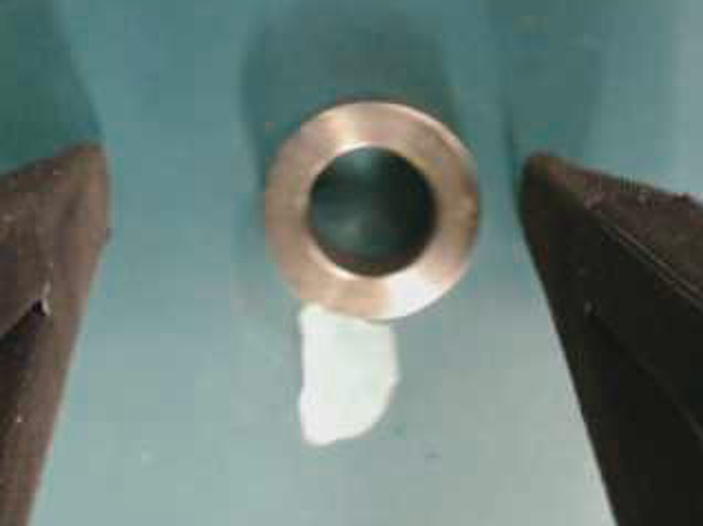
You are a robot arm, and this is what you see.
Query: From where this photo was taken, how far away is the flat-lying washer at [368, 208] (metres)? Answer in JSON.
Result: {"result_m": 0.168}
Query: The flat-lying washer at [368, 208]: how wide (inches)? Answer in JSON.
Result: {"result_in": 1.0}
